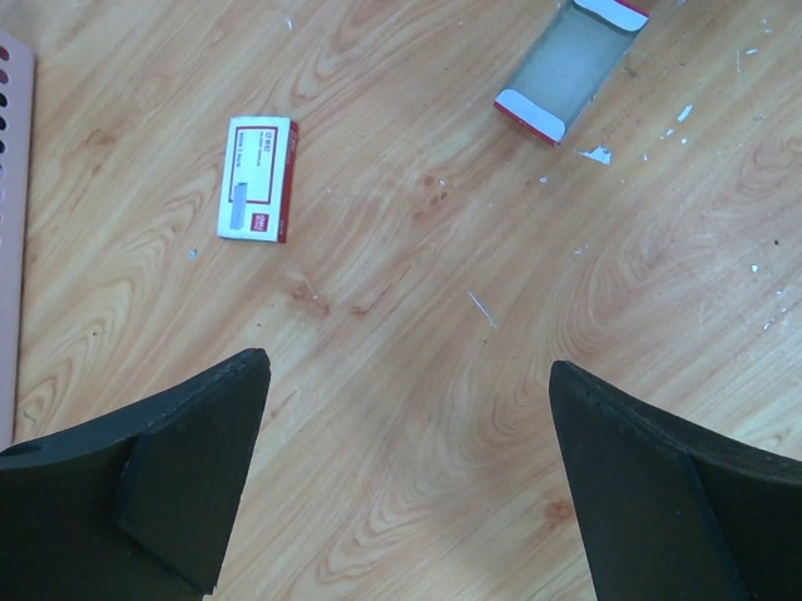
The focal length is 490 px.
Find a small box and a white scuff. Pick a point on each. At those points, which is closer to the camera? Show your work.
Small box: pixel (260, 150), depth ≈ 26.9 cm
White scuff: pixel (603, 155), depth ≈ 23.7 cm
Comparison: 23.7 < 26.9
Closer: white scuff
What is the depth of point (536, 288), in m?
0.242
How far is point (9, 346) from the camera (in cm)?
31.4
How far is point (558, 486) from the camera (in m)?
0.235
